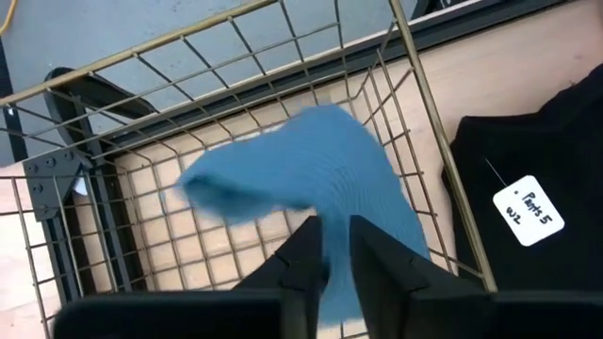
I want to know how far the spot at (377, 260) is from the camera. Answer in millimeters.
74 mm
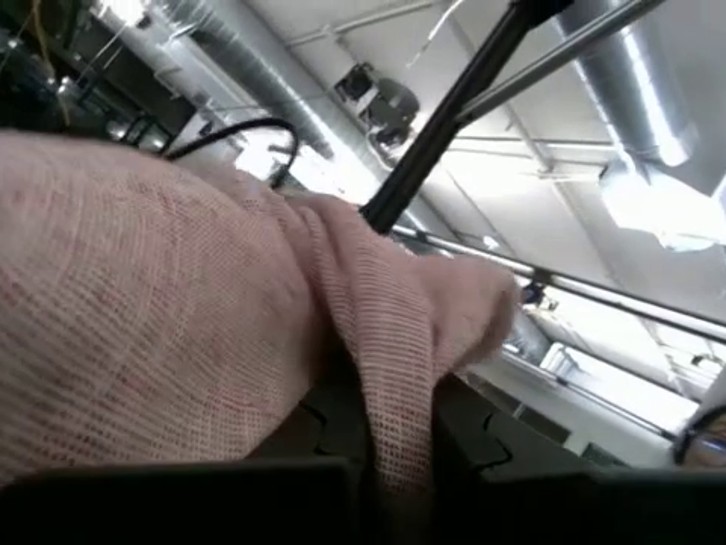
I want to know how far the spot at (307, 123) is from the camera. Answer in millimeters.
4818 mm
